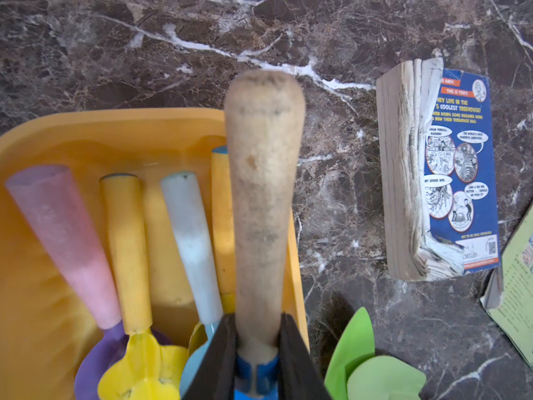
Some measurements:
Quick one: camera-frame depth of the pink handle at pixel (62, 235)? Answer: approx. 11.9 centimetres
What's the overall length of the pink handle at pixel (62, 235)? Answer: approx. 9.8 centimetres
